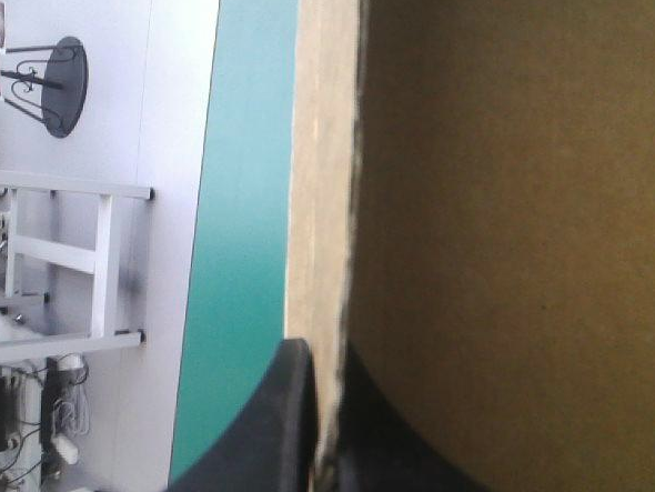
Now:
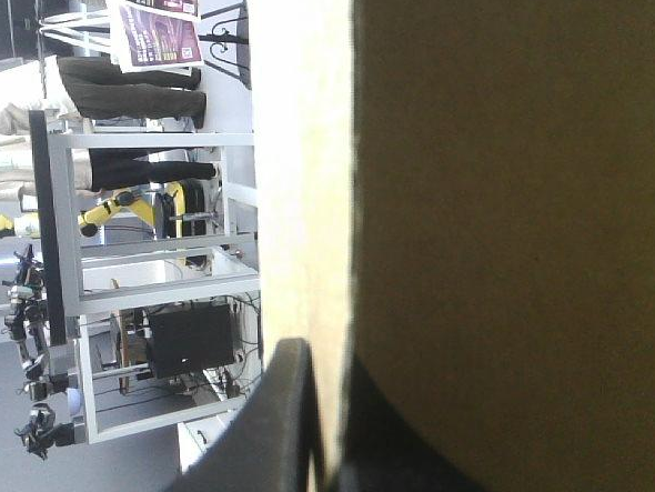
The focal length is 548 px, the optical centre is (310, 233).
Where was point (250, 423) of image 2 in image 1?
on the gripper
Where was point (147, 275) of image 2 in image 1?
out of view
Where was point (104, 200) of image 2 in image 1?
out of view
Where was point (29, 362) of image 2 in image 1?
out of view
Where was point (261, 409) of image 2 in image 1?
on the gripper
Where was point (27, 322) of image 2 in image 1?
out of view
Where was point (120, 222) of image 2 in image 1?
out of view
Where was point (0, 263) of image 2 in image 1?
out of view
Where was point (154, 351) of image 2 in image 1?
out of view
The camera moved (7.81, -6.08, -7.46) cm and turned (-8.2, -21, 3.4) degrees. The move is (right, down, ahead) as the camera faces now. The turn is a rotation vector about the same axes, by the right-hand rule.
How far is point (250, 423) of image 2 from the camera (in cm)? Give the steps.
Same point in image 1: it moves with the camera, so can't triangulate
Depth by eye ~ 8.3 cm
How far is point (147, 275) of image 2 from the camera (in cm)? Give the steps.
Same point in image 1: out of view, so can't triangulate
Depth by eye ~ 280.3 cm
